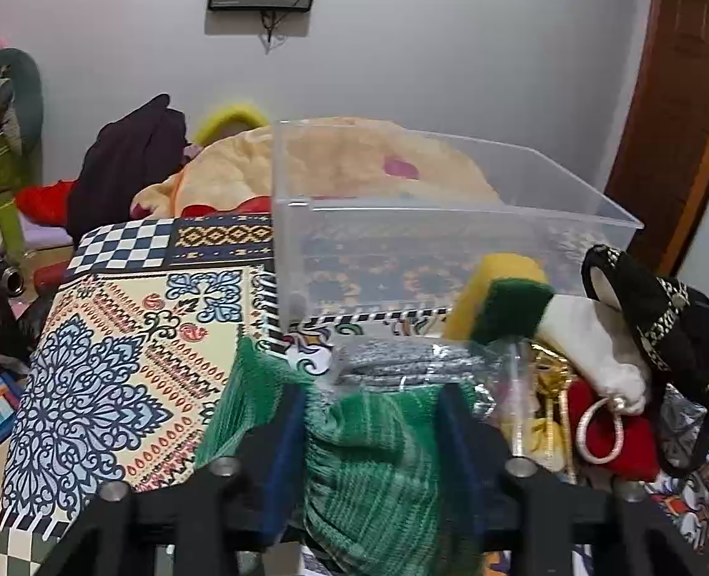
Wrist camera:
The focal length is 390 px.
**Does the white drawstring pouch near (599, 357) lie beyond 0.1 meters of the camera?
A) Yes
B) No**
A

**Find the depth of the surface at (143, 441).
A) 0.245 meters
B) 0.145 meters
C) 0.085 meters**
B

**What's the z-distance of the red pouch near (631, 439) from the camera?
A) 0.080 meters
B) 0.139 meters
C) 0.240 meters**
B

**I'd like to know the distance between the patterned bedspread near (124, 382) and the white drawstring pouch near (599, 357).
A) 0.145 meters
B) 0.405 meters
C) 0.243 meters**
C

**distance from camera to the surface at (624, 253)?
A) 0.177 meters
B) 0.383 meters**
A

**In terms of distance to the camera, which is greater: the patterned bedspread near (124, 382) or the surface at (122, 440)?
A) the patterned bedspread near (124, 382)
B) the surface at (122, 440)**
A

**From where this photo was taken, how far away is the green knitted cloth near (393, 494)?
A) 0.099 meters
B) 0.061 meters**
A

